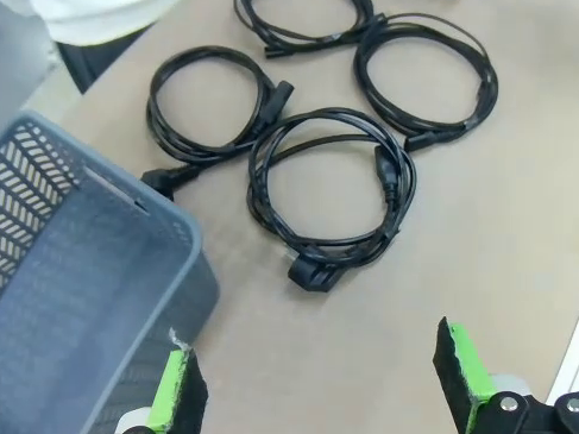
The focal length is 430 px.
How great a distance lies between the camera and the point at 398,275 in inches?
14.93

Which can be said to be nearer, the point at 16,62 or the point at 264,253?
the point at 264,253

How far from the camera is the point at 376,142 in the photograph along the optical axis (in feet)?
1.41

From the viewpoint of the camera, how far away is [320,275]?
0.36 m

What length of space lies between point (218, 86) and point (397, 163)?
218mm

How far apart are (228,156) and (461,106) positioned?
0.26 m

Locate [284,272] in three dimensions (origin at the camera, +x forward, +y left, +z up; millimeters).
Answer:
(385, 5, -50)

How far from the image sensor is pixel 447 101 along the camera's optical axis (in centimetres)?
45.2

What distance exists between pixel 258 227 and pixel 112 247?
145mm

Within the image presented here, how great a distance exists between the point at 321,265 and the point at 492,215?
0.607 ft

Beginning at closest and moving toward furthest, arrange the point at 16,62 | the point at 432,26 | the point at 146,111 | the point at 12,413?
the point at 12,413, the point at 146,111, the point at 432,26, the point at 16,62

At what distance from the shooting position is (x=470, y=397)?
9.9 centimetres

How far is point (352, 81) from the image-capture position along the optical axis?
46.4 centimetres

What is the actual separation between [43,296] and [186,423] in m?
0.34

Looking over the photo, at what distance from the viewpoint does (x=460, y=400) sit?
0.11 m

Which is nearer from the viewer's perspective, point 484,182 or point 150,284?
point 150,284

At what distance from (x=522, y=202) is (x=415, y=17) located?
0.28 metres

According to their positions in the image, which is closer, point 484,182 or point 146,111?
point 484,182

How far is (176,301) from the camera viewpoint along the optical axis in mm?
268

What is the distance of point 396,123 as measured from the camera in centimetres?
43.5

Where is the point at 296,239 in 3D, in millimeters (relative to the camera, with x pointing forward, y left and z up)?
(389, -6, -20)

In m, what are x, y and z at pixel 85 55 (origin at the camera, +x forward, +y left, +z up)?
(0.536, 0.291, 0.229)

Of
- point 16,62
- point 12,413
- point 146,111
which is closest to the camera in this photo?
point 12,413
